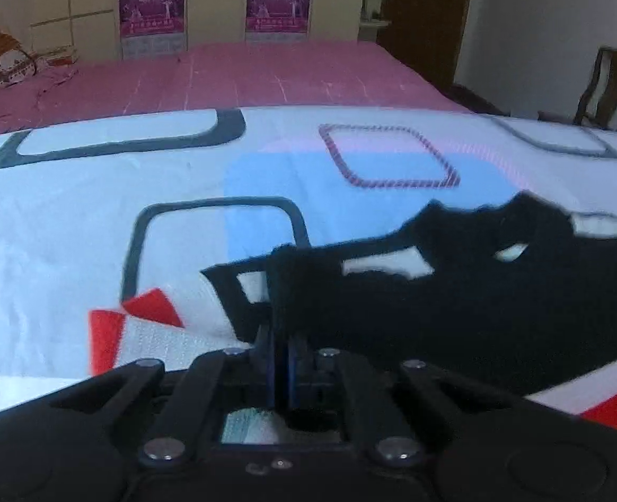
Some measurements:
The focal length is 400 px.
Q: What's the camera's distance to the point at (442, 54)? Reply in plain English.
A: Approximately 292 cm.
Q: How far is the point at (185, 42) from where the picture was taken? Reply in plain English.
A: Approximately 199 cm.
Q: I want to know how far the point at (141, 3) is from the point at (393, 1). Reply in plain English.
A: It's about 182 cm.
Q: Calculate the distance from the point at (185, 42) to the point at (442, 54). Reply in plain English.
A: Around 213 cm, point to point.
